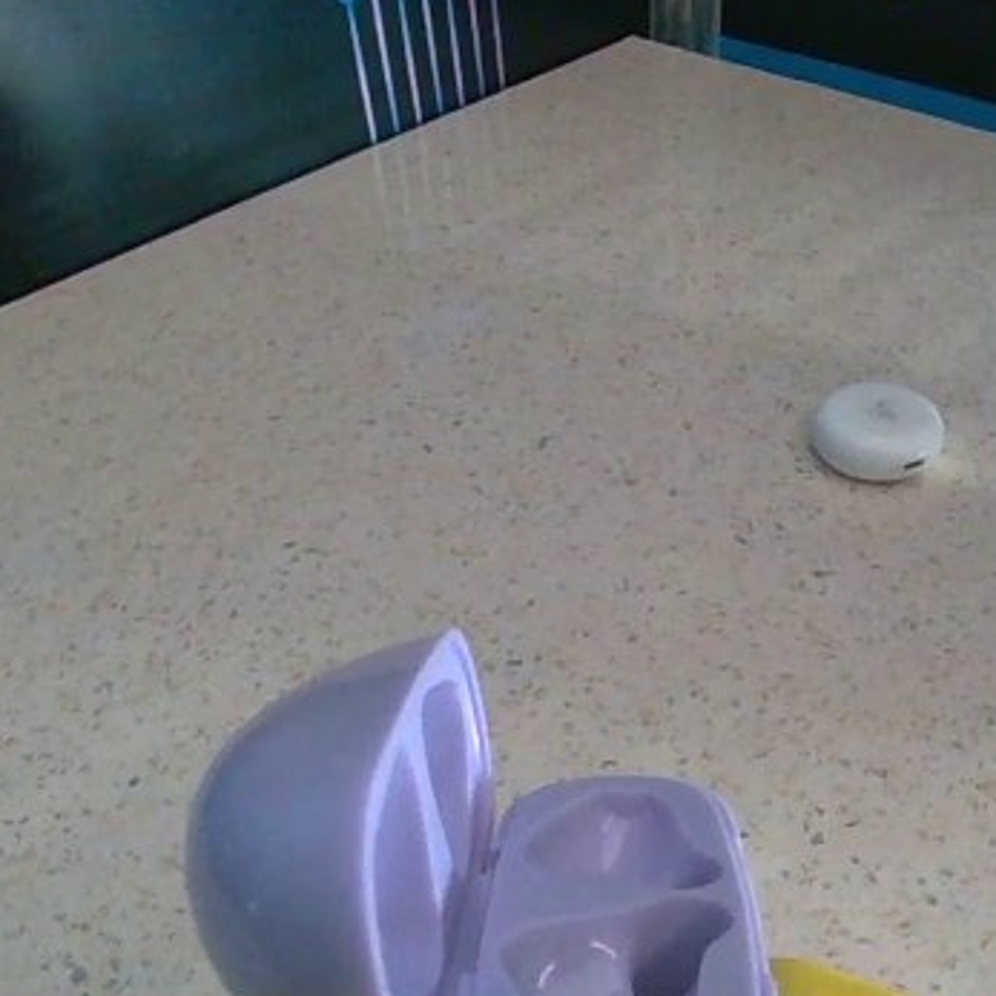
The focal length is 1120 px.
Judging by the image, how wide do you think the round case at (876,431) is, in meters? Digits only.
0.051
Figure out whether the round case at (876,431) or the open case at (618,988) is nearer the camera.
open case
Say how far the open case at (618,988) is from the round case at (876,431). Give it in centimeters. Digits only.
37.4
